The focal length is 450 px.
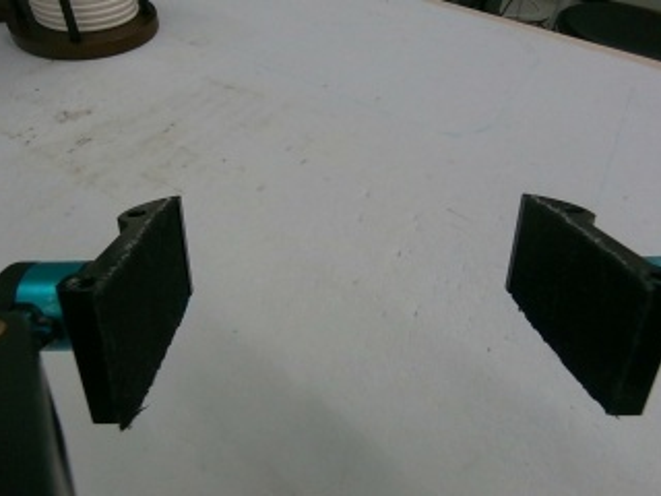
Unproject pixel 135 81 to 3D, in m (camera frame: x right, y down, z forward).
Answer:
(-0.133, -0.113, 0.299)

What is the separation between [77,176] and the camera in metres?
0.231

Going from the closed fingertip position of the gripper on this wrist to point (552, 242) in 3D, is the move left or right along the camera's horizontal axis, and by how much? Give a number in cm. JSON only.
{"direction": "right", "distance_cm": 4.3}

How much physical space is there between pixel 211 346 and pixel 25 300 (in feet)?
0.328

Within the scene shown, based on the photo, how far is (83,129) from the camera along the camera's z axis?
259 millimetres

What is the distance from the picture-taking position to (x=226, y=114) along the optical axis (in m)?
0.280

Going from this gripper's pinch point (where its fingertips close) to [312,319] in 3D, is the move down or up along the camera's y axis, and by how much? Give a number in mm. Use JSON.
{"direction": "down", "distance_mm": 23}

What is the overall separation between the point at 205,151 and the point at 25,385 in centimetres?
21.4

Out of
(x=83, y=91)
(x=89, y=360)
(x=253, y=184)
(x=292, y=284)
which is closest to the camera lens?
(x=89, y=360)

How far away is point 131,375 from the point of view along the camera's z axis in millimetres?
79

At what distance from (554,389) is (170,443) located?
141 millimetres

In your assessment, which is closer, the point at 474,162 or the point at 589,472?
the point at 589,472

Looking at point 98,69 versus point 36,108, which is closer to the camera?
point 36,108

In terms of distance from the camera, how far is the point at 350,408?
0.527ft

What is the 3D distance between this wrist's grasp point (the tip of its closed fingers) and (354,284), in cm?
8.6

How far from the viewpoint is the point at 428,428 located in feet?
0.519

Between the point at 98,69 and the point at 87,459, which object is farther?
the point at 98,69

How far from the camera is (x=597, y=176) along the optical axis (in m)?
0.265

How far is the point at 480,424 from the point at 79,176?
0.222 meters

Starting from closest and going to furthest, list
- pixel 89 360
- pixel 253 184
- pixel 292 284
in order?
pixel 89 360
pixel 292 284
pixel 253 184

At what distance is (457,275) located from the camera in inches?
8.11

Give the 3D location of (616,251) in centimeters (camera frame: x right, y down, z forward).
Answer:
(5.2, 0.1, 8.3)

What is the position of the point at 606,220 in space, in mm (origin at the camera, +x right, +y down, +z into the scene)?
(145, -15, 240)

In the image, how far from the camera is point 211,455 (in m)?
0.146

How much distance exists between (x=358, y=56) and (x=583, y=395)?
0.910 feet

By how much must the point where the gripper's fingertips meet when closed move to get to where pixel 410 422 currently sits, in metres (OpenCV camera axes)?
(0.023, 0.055, 0.046)

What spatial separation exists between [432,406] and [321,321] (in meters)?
0.053
